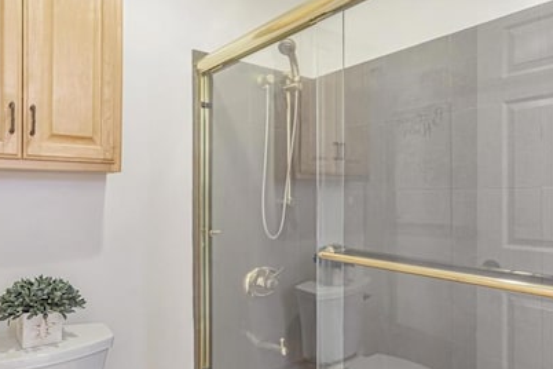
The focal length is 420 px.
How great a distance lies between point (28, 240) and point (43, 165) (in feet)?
0.94

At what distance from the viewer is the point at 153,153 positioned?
5.74ft

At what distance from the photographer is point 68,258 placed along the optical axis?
1517 millimetres

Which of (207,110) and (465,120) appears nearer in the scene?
(465,120)

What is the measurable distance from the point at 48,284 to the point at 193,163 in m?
0.77

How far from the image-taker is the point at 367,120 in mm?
1657

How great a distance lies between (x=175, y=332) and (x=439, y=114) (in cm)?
138

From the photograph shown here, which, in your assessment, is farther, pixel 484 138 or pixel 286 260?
pixel 286 260

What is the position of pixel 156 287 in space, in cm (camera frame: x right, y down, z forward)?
(-50, 43, 174)

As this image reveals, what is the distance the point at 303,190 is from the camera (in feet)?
5.93

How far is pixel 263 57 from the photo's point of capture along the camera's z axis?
71.1 inches

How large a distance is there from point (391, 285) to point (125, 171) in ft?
3.72

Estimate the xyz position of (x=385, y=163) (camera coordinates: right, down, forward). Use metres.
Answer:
(0.42, -0.08, 1.63)

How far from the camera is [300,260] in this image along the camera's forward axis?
6.11 feet

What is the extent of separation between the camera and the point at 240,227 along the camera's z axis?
6.28 ft

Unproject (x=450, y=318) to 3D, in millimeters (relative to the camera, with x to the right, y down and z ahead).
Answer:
(644, 499, 1565)

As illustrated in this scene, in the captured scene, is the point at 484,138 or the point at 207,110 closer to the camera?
the point at 484,138

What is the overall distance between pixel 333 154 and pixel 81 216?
965mm

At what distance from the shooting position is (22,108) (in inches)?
51.2

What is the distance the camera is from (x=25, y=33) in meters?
1.32

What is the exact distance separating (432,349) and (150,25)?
5.55 feet
